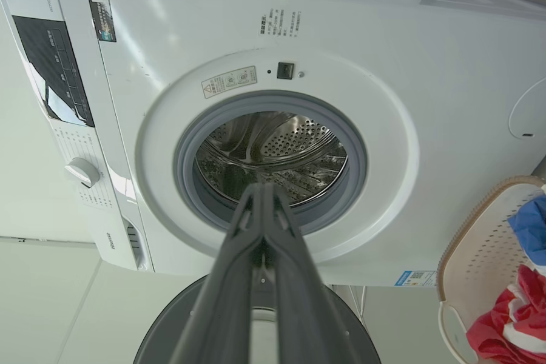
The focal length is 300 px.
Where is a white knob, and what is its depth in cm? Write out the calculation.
Pixel: (82, 170)
Endpoints: (71, 161), (94, 184)
Apparent size = sqrt((94 - 71)^2 + (184 - 161)^2) = 33 px
True size ≈ 5.3 cm
Distance = focal length * true size / apparent size = 300 * 5.3 / 33 = 48.2 cm
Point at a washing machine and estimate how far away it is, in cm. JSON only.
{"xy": [375, 90], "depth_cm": 42.8}
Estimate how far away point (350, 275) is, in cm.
70.5
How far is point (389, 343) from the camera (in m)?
1.04
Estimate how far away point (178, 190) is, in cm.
55.2
